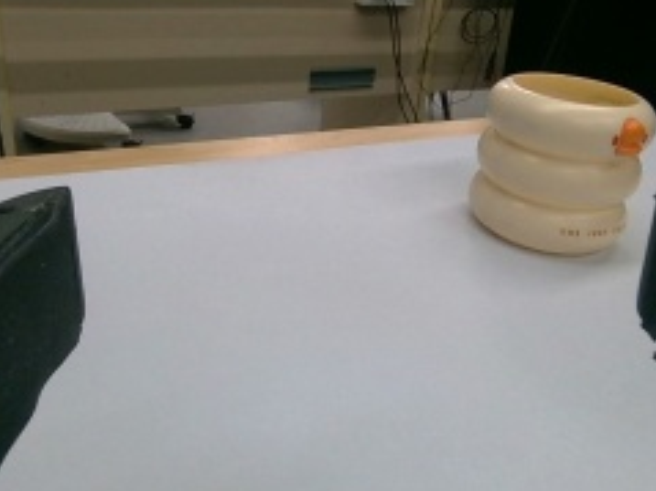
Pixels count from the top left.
Would the cup at (566,165) make it through a 0.04m-wide passage? Answer in JSON.
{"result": false}

